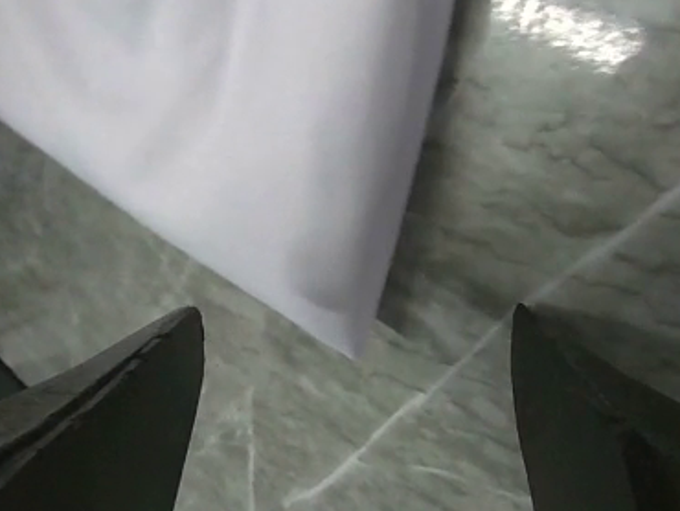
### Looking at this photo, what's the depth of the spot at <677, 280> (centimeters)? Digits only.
12.2

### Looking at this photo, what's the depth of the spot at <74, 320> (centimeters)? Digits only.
32.1

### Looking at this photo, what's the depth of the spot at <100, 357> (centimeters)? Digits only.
11.3

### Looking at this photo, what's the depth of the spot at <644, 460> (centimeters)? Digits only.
7.4

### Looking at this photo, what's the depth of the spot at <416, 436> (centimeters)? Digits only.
18.9

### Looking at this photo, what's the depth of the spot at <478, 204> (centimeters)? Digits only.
14.5

